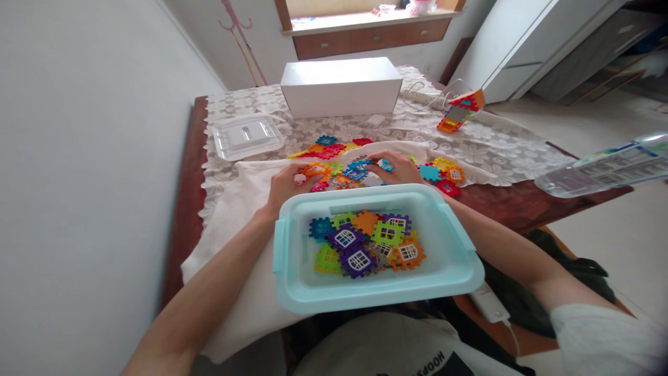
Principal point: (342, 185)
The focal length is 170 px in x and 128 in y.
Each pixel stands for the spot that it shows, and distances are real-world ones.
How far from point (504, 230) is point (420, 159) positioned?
0.26 m

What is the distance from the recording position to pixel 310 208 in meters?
0.30

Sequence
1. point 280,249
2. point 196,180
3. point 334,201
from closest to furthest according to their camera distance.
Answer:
point 280,249
point 334,201
point 196,180

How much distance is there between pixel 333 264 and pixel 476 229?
26.2 cm

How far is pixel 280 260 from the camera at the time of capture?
7.60 inches

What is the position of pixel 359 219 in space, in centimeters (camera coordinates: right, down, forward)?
(3.2, 8.7, 31.6)

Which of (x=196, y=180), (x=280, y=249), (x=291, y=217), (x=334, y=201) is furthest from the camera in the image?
(x=196, y=180)

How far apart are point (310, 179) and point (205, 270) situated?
0.25 m

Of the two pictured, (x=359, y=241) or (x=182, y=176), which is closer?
(x=359, y=241)

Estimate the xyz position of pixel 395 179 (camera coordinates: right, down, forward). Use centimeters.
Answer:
(10.0, -1.3, 31.4)

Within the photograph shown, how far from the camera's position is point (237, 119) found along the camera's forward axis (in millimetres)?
570

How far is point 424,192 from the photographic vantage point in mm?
256

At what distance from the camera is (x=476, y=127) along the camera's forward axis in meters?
0.53

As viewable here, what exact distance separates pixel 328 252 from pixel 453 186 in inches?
13.57

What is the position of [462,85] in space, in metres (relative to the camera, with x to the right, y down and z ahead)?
(1.299, -1.431, 1.786)

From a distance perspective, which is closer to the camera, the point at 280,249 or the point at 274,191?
the point at 280,249

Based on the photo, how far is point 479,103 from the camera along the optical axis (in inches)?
16.17

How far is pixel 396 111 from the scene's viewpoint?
1.906 ft

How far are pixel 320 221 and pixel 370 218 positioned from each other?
103 millimetres

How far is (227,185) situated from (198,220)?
0.379 feet

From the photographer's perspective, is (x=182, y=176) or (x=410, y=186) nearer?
(x=410, y=186)

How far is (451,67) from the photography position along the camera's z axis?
1981 millimetres

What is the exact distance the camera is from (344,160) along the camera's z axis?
1.406 ft
